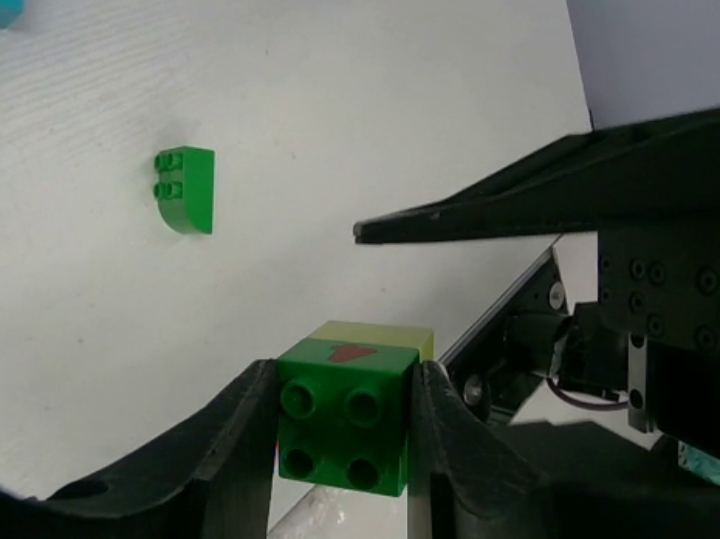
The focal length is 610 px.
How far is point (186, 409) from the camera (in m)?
0.377
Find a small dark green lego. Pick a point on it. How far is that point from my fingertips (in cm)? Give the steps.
Where the fingertips would meet: at (333, 375), depth ≈ 14.9 cm
Small dark green lego: at (185, 189), depth ≈ 32.9 cm
Ahead = object depth - fingertip depth = 32.9 - 14.9 = 18.0 cm
Right of the fingertips ≈ -8.8 cm
Down from the fingertips ≈ -8.1 cm
Straight-line distance = sqrt(ahead^2 + right^2 + down^2) = sqrt(18.0^2 + (-8.8)^2 + (-8.1)^2) = 21.6 cm
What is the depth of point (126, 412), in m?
0.351
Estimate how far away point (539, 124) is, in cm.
61.3
